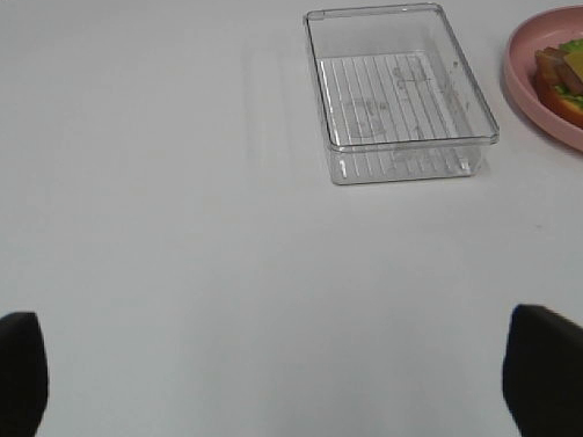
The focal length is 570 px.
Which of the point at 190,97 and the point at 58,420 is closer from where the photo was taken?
the point at 58,420

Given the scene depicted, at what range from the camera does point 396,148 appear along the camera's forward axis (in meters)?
0.438

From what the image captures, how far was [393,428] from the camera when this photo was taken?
13.69 inches

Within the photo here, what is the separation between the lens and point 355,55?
1.911 feet

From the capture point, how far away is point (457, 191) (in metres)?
0.469

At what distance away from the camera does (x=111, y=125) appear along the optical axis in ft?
1.685

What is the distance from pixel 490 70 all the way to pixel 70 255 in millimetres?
426

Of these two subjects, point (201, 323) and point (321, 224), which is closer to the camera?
point (201, 323)

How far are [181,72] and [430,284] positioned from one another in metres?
0.321

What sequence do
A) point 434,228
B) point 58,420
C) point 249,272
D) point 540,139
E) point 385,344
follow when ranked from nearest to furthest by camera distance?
point 58,420 < point 385,344 < point 249,272 < point 434,228 < point 540,139

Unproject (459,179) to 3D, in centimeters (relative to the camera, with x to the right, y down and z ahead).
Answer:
(13.9, -3.3, 47.8)

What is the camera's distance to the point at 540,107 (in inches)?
19.58

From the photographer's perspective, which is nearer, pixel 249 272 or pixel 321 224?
pixel 249 272

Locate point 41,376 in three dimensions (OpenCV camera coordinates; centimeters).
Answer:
(-5.1, 3.2, 11.8)

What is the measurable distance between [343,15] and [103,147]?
0.260 meters

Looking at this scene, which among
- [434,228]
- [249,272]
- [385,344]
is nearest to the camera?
[385,344]

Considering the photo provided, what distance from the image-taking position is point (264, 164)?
48.7 centimetres

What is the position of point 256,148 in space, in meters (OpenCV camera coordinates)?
(-0.030, -0.061, 0.498)

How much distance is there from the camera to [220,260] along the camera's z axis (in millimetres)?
423

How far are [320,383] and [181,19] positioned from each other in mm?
435

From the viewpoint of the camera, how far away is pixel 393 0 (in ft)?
2.127

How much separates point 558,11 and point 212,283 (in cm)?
44.6

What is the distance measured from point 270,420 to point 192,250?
5.47 inches
